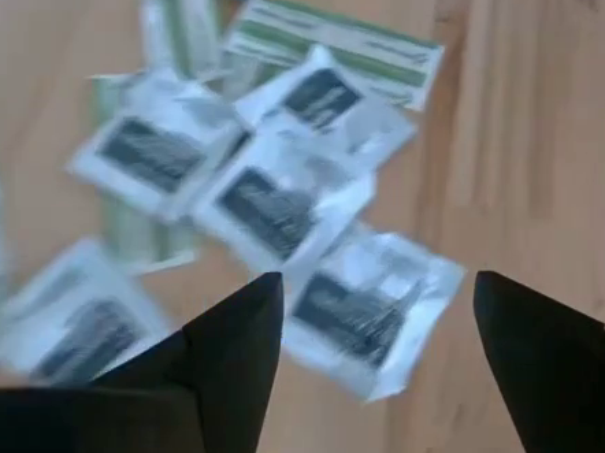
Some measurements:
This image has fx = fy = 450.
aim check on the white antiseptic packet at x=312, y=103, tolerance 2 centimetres No.
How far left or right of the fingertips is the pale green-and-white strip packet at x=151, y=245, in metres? 0.083 metres to the left.
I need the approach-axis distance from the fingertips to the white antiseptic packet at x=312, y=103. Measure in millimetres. Approximately 87 millimetres.
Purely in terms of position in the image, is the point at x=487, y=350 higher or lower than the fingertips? Lower.
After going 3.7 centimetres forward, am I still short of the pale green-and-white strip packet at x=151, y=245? Yes.
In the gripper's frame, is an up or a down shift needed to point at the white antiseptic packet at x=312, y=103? Up.
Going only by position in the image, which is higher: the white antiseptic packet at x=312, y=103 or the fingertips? The white antiseptic packet at x=312, y=103.
